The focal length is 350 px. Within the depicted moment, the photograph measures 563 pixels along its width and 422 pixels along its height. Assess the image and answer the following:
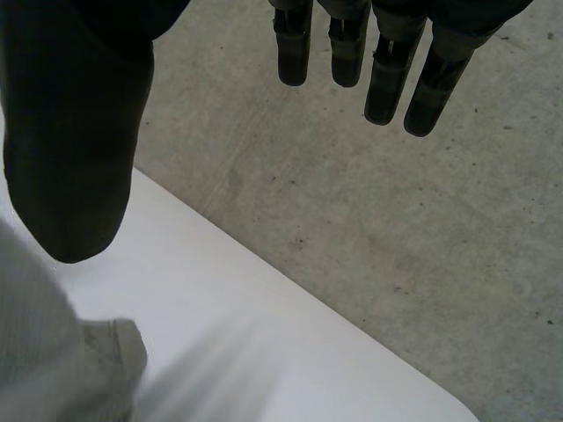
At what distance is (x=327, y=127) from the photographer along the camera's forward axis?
0.656 m

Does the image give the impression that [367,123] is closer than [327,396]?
No

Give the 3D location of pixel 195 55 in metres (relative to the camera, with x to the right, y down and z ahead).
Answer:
(-0.171, -0.315, 0.714)

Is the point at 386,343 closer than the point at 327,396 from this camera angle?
No

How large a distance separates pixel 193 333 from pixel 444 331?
468 millimetres

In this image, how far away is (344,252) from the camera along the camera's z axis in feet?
2.193

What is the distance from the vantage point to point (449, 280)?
24.54 inches

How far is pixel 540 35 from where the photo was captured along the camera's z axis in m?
0.556

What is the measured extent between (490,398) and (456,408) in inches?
3.00

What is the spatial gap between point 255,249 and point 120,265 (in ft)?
1.018

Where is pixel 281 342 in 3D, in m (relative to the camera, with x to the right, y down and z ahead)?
(0.004, 0.193, 0.498)

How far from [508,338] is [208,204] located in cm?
61.8

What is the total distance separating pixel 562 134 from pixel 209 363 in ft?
2.100

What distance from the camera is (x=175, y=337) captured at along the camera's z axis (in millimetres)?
399

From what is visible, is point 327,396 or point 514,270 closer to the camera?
point 327,396

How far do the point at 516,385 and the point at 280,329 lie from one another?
44.7 centimetres

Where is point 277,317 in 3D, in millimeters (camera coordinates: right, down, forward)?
(-1, 174, 548)

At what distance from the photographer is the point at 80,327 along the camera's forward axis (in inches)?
13.31

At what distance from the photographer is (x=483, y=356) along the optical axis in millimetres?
619

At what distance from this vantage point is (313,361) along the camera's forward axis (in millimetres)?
499

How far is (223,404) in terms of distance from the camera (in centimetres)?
36.0
